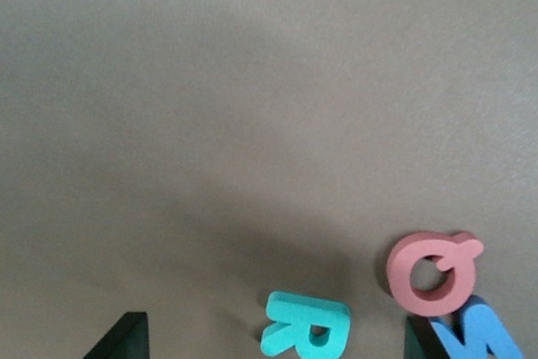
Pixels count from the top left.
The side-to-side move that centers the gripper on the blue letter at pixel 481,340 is 0.079 m right.
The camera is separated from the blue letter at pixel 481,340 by 0.170 m.
